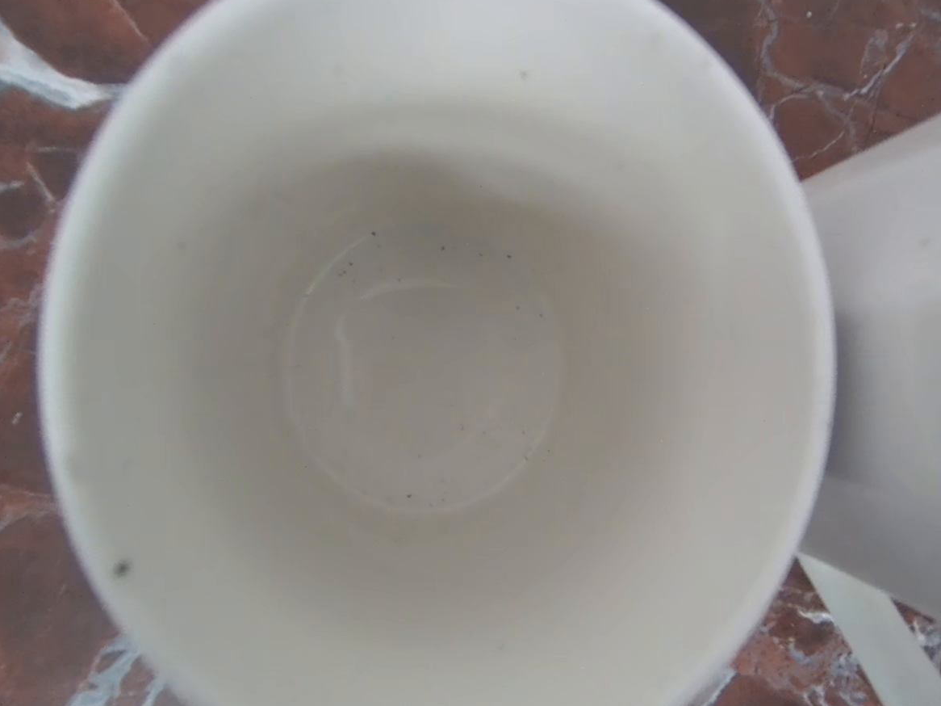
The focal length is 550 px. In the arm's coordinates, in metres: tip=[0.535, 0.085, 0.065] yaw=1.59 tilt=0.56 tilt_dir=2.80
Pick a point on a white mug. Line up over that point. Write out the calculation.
White mug: at (439, 341)
Going straight down, the gripper lands at: (459, 578)
Error right in the image ≈ -0.007 m
Error up in the image ≈ 0.058 m
Image right, in the arm's axes = (cos(yaw), sin(yaw)) = (cos(1.59), sin(1.59)) = (-0.019, 1.000)
Image up, in the arm's axes = (-sin(yaw), cos(yaw)) = (-1.000, -0.019)
Move = error right × image right + error up × image up = -0.007 × (-0.019, 1.000) + 0.058 × (-1.000, -0.019) = (-0.058, -0.008) m
Target = tip + move = (0.535, 0.085) + (-0.058, -0.008) = (0.477, 0.077) m
Length of the move = √((-0.058)² + (-0.008)²) = 0.059 m
Lined up before the move (within 0.02 m)? 0.059 ≥ 0.02, so no
